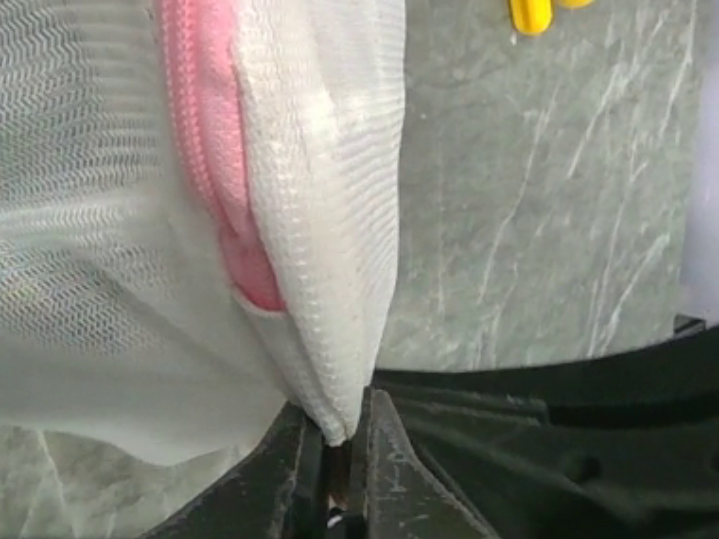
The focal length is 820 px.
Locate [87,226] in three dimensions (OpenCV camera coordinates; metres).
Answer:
(-0.037, -0.006, 0.114)

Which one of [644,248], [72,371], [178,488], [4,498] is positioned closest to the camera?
[72,371]

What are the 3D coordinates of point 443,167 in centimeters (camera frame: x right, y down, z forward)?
(4.0, -4.8, 38.8)

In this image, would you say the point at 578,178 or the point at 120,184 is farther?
the point at 578,178

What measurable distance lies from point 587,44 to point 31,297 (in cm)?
40.9

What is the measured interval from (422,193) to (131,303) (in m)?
0.268

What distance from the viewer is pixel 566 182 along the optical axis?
1.562 ft

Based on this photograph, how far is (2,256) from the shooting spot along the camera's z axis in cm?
12.0

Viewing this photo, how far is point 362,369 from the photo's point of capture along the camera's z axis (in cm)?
13.3

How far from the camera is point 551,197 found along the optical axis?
18.37 inches

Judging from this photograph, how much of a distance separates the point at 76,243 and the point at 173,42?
0.036 m

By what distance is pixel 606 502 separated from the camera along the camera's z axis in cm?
18.7

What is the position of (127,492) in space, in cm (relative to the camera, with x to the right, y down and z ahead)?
(-8.1, 7.9, 28.7)

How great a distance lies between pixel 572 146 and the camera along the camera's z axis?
18.67 inches

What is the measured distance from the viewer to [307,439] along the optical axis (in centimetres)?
11.1

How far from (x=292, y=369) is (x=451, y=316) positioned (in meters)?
0.299

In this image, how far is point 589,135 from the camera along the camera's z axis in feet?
1.598

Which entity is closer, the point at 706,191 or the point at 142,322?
the point at 142,322

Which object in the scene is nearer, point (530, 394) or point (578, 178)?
point (530, 394)

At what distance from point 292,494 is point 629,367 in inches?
5.41

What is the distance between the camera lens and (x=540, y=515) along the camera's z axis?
20.7 cm

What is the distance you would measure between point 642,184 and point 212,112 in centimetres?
50.4

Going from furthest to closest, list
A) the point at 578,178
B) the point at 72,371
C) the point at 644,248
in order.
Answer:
the point at 644,248
the point at 578,178
the point at 72,371
